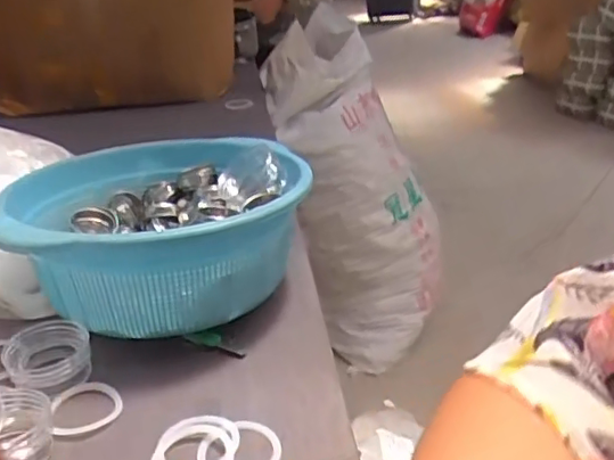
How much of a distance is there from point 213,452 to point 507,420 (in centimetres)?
26.1

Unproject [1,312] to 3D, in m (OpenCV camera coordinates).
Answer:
(-0.292, 0.079, 0.592)

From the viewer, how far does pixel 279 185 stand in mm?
649

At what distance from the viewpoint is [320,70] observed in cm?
146.1

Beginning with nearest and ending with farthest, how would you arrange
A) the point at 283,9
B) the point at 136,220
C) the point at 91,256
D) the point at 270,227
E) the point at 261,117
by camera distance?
the point at 91,256 → the point at 270,227 → the point at 136,220 → the point at 261,117 → the point at 283,9

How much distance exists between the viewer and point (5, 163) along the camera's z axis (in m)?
0.674

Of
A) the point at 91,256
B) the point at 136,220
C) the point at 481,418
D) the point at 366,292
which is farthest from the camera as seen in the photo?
the point at 366,292

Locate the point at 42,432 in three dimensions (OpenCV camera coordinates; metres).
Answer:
(-0.187, 0.143, 0.440)

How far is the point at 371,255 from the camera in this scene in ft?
5.071

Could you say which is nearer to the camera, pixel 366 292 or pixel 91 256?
pixel 91 256

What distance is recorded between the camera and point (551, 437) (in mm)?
237

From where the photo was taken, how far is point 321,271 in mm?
1606

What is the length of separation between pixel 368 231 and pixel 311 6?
1.463 m

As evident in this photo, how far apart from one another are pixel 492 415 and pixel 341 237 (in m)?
1.314

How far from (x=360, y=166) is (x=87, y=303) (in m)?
1.022

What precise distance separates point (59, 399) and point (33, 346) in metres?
0.066

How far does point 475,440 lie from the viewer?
24.1cm

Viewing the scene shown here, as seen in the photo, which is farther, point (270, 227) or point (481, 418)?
point (270, 227)

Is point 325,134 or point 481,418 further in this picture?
point 325,134

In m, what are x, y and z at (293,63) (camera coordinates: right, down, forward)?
(-0.032, -0.371, 1.414)

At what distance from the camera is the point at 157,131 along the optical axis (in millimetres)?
1465

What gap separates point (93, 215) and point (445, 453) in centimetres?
51.3

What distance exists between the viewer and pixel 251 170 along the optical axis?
67.4 centimetres
